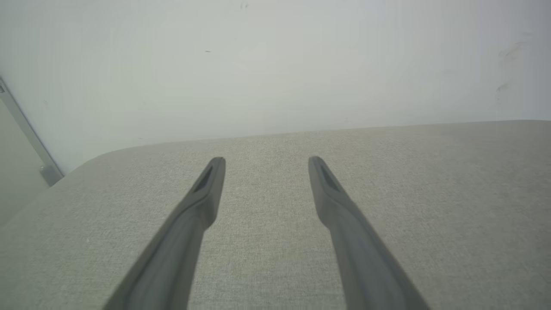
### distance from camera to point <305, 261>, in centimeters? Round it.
20 centimeters

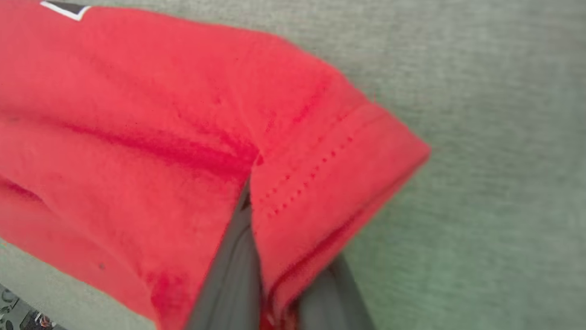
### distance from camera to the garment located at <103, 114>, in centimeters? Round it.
14 centimeters

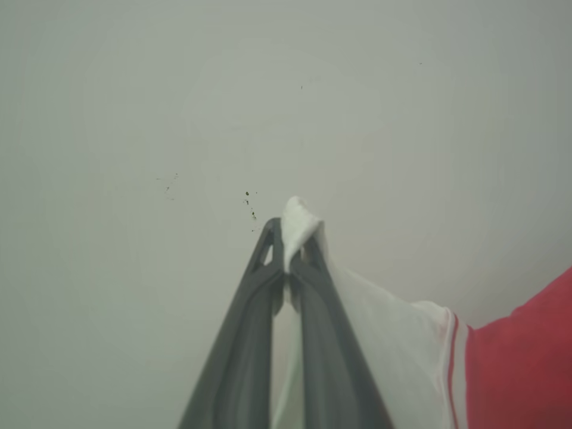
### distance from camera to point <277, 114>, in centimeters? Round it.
38 centimeters

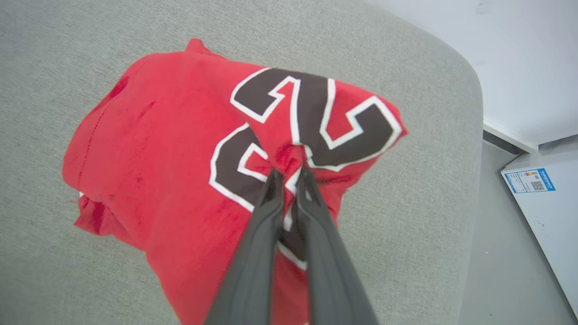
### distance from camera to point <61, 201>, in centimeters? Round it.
18 centimeters

